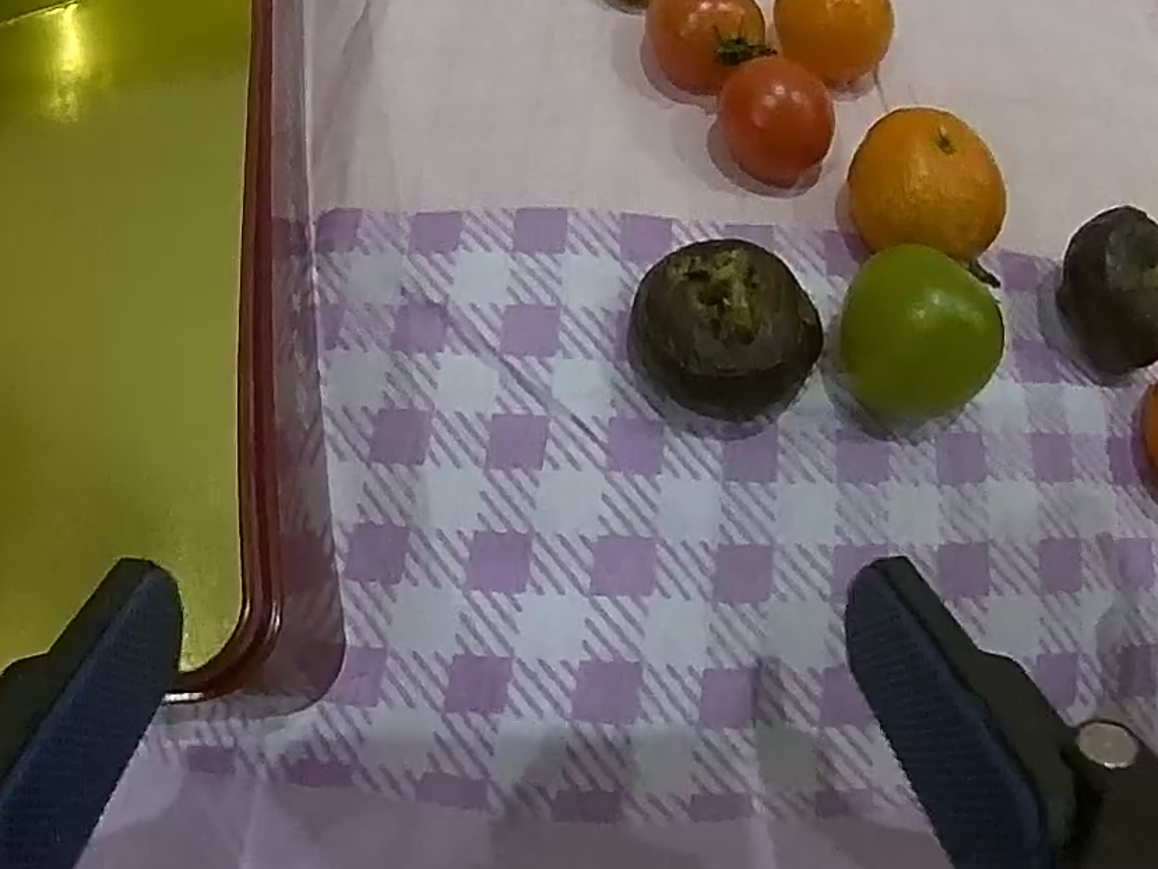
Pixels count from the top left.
**Question:** From the camera's view, which way should the green fruit at (921, 324) be slid if it is meant to get closer to the dark wrinkled fruit at (727, 330) sideways: right or left?
**Answer:** left

**Question:** Would a person facing the camera see the green fruit at (921, 324) to the left of the dark wrinkled fruit at (727, 330)?
**Answer:** yes

